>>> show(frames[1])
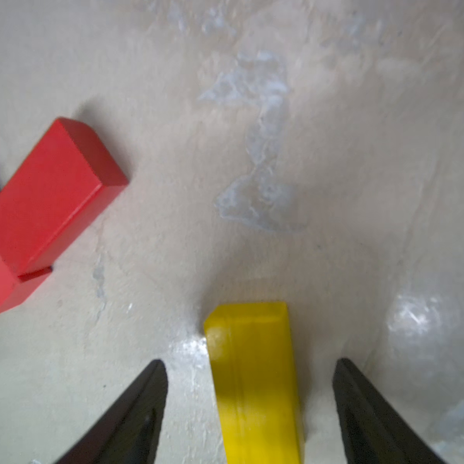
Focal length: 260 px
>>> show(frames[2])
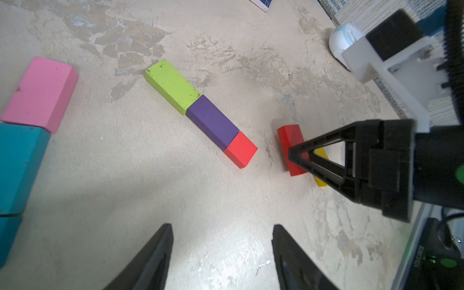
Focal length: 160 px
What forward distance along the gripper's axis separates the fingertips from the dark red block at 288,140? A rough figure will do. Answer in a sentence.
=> It's 5 inches.
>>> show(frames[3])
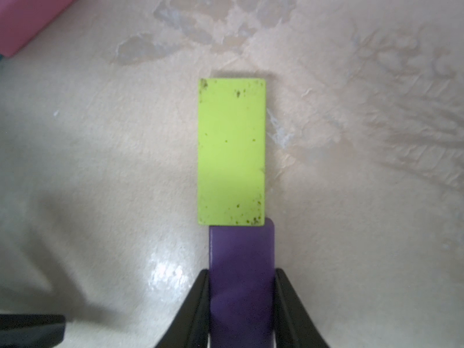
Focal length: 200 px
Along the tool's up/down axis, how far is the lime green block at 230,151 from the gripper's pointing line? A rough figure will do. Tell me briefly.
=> Target offset 2 inches up.
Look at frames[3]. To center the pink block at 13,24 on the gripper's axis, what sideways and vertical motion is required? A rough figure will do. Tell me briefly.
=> Just 4 inches to the left and 4 inches up.
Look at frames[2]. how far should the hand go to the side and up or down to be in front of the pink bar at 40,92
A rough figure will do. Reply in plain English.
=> Needs 6 inches to the left and 2 inches up to point at the pink bar at 40,92.
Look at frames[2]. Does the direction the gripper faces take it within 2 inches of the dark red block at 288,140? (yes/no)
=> No
